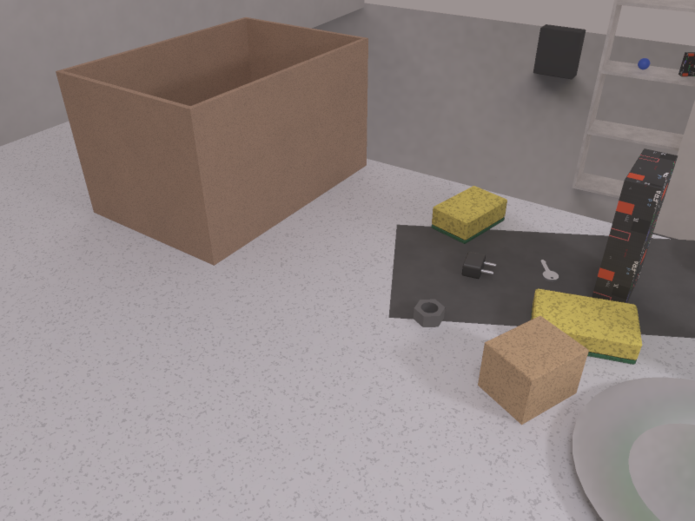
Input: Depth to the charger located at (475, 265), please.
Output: 31.3 inches from the camera.
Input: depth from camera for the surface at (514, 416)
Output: Estimated at 23.9 inches.
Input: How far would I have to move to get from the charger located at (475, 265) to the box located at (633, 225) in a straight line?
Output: ~7.8 inches
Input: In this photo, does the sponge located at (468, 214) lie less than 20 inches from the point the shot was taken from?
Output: No
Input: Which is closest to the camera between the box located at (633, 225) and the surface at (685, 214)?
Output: That's the box located at (633, 225).
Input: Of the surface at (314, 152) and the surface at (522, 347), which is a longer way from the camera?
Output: The more distant is the surface at (314, 152).
